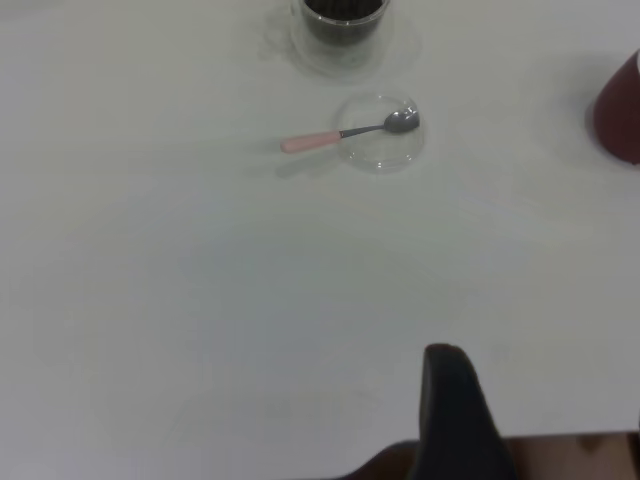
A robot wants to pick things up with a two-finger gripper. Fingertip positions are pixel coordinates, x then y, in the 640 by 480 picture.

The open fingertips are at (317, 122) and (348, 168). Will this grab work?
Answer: Yes

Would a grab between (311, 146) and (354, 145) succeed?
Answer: No

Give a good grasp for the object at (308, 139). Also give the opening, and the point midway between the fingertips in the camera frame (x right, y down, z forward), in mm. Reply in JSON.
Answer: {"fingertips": [[308, 132], [332, 165]], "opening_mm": 40, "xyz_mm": [-6, -88, 546]}

